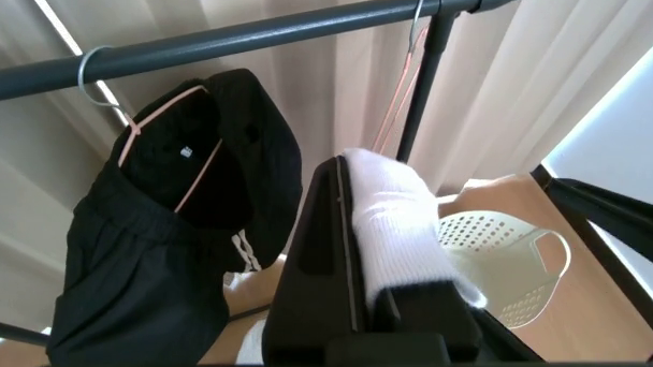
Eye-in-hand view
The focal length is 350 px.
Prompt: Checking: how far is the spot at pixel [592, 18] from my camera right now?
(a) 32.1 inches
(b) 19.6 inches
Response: a

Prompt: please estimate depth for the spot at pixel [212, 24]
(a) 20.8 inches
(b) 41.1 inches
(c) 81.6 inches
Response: a

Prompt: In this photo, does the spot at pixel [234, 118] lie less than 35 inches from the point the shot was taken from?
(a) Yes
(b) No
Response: a

